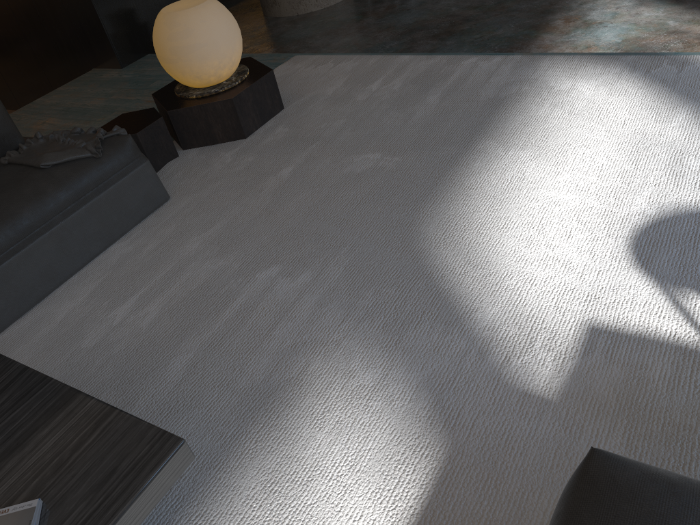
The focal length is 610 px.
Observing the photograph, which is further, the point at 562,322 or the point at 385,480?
the point at 562,322

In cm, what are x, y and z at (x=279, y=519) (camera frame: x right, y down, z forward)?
(-17, 61, 145)

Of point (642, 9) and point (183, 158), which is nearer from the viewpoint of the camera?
point (183, 158)

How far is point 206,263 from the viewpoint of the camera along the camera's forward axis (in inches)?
93.2

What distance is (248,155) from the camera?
3.06 m

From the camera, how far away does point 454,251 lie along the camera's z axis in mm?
2107

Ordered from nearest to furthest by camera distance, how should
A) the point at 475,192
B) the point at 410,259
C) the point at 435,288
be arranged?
the point at 435,288 → the point at 410,259 → the point at 475,192

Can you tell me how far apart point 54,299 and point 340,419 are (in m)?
1.40

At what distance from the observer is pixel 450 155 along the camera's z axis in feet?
8.63

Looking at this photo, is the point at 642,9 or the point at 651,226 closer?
the point at 651,226

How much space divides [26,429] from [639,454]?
4.66 feet

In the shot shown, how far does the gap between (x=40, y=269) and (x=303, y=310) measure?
1.11 metres

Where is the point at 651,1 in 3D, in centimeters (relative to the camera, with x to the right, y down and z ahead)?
(241, -208, 483)

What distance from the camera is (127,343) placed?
208cm

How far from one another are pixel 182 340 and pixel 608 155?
1757 millimetres

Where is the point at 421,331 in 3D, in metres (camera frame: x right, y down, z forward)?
(0.22, 0.21, 1.83)

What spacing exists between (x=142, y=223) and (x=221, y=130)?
2.43 feet

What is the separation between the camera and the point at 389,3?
6.32m

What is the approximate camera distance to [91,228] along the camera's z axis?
99.7 inches

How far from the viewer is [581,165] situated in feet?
7.75

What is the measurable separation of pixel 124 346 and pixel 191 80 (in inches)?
65.1

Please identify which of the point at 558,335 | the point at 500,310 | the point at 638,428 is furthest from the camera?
the point at 500,310

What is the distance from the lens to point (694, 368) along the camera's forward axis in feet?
5.06
